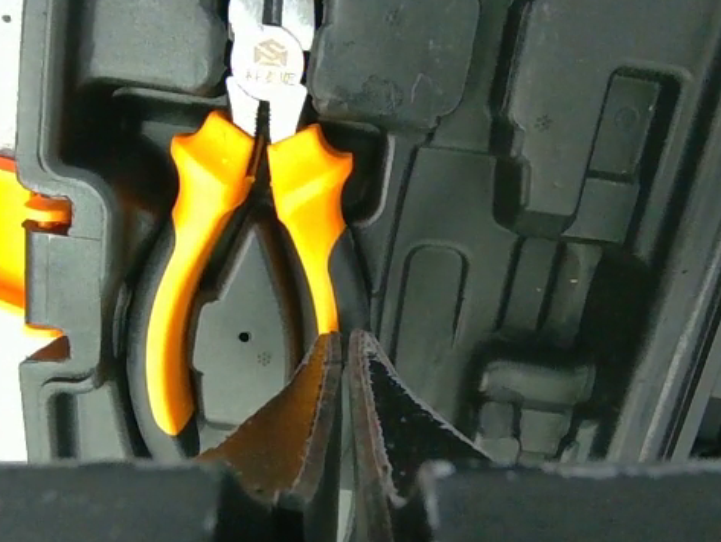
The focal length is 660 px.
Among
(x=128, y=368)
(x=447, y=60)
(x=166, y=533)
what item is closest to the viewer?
(x=166, y=533)

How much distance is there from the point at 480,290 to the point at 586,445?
0.152 feet

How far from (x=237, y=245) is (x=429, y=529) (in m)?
0.12

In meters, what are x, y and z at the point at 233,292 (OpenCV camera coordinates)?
(-0.030, 0.005, 0.156)

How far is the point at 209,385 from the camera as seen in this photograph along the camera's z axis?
0.538 ft

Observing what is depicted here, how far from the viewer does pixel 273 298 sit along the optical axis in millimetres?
158

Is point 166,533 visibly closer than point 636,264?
Yes

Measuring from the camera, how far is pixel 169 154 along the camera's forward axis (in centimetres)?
14.8

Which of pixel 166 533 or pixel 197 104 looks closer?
pixel 166 533

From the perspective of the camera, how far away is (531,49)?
0.14 metres

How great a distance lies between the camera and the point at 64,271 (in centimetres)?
14.1

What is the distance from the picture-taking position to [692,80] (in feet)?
0.45

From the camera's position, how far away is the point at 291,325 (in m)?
0.16

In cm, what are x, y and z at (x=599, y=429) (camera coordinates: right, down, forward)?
(5.9, 3.9, 16.3)

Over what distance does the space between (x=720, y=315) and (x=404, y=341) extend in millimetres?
75

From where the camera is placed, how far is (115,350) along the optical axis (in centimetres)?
15.1

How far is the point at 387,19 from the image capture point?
13.2 cm

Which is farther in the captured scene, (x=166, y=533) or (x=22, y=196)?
(x=22, y=196)

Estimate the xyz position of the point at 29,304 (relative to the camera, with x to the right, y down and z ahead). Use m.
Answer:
(-0.073, 0.007, 0.144)

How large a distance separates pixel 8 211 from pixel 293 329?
0.255 feet

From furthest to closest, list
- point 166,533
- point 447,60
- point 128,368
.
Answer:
point 128,368, point 447,60, point 166,533

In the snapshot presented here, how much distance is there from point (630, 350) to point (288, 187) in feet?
0.29

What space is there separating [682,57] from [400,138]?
0.201 ft
